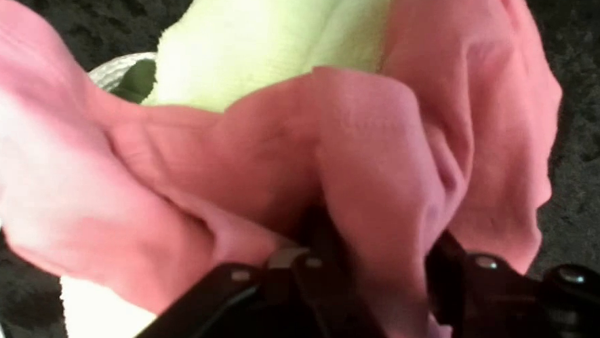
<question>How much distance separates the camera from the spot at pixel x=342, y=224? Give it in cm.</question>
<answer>13.7 centimeters</answer>
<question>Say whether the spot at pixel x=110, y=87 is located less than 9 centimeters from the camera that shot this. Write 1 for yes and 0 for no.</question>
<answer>0</answer>
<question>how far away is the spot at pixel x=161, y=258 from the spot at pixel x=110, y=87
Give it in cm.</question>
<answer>11.7 centimeters</answer>
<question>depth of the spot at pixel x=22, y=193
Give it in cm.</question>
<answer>14.0 centimeters</answer>
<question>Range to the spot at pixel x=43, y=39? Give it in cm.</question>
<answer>14.8 centimeters</answer>
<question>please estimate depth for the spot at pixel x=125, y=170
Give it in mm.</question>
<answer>151 millimeters</answer>
